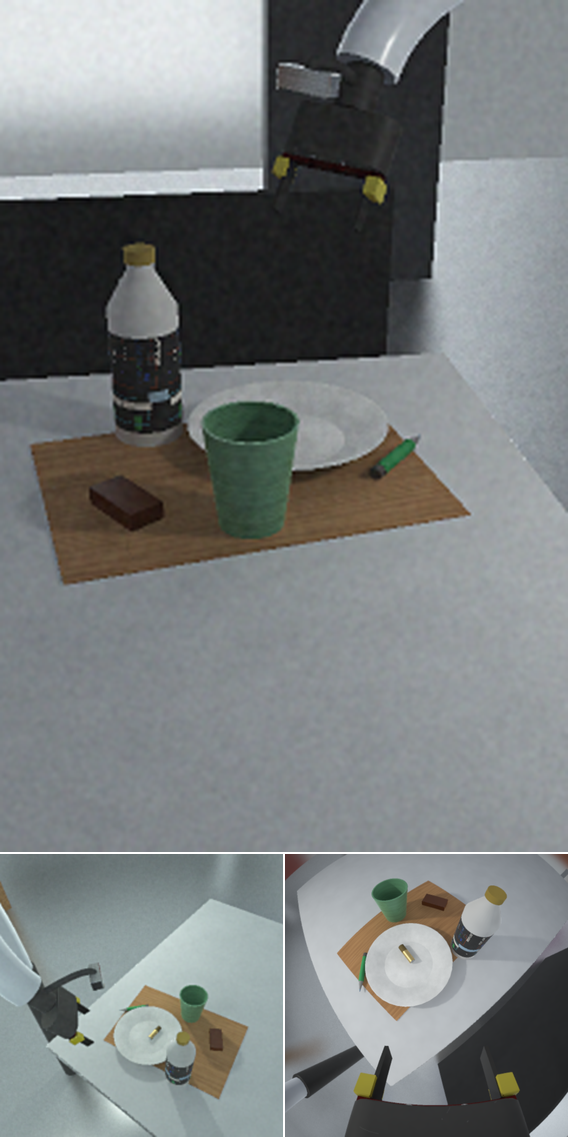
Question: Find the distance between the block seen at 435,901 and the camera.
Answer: ~33 cm

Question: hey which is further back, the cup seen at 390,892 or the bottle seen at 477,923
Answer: The cup

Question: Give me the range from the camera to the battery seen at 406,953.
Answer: ~31 cm

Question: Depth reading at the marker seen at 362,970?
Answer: ~31 cm

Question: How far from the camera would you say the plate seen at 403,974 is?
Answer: ~32 cm

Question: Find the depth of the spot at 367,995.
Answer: ~32 cm

